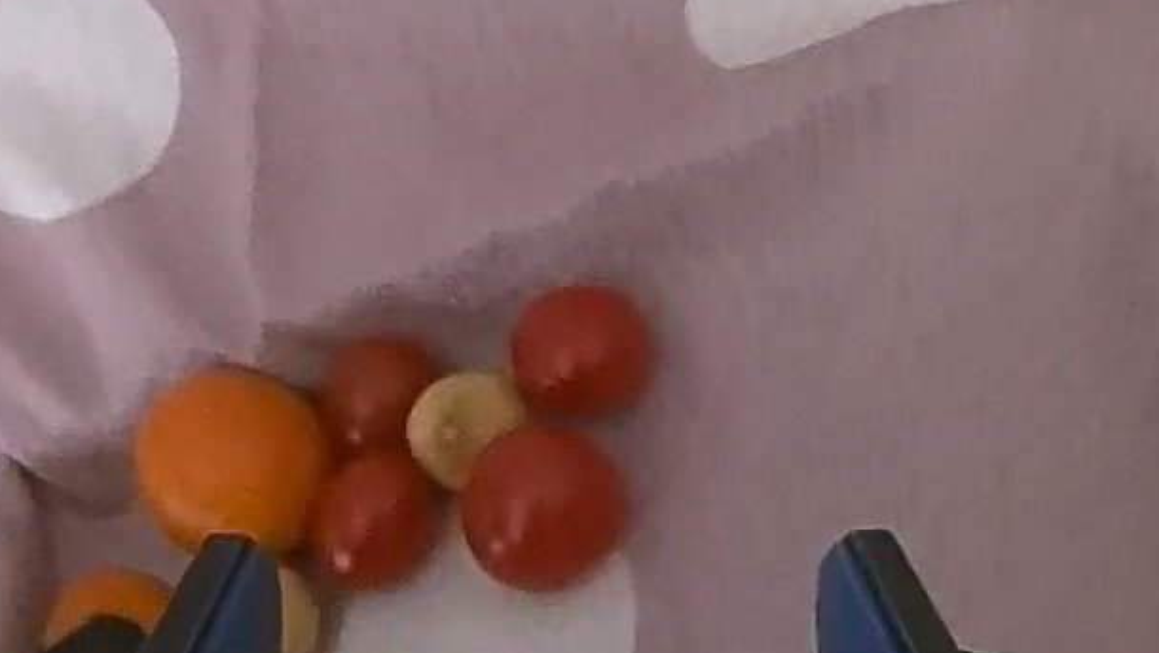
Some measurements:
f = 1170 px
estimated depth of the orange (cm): 23.5
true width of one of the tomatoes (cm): 3.2
